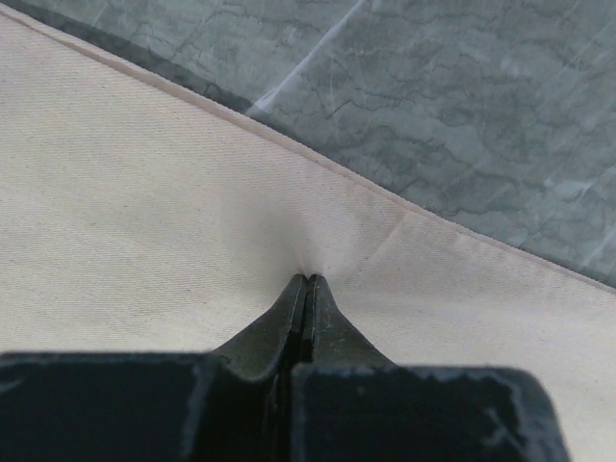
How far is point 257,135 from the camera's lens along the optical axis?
0.430 ft

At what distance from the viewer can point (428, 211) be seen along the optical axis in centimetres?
14.1

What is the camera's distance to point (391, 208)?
5.48 inches

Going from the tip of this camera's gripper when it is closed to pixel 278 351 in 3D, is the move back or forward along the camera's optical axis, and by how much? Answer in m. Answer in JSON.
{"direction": "back", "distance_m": 0.070}

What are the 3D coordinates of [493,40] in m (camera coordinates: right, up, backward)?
(0.056, 0.057, -0.122)

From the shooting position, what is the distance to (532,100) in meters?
0.128

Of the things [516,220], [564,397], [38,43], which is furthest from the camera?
[564,397]

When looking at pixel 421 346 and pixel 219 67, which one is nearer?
pixel 219 67

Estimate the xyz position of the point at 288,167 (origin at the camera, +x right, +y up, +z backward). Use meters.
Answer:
(-0.006, 0.020, -0.134)

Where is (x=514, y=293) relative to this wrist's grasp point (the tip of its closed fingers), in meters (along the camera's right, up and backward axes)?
(0.076, -0.005, -0.002)

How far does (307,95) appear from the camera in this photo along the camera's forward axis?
128 mm

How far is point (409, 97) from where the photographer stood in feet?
0.420

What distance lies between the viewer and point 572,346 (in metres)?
0.160

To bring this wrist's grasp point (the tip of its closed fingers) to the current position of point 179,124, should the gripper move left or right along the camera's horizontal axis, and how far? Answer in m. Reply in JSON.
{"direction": "left", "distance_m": 0.040}

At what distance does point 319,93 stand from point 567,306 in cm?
12.1

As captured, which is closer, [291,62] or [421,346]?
[291,62]

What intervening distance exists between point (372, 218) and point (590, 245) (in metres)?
0.083

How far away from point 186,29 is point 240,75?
1.9cm

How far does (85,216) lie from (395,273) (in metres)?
0.108

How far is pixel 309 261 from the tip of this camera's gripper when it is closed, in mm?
8

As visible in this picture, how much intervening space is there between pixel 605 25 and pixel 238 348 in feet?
0.459

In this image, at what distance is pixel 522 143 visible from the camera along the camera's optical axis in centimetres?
13.3

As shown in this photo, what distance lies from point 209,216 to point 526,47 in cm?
11.3

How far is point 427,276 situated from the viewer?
0.149 meters

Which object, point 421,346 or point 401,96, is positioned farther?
point 421,346

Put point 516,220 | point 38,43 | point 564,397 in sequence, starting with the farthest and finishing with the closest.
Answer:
point 564,397 → point 516,220 → point 38,43

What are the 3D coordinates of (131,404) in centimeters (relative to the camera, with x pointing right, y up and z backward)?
(-1.4, -1.3, -3.2)
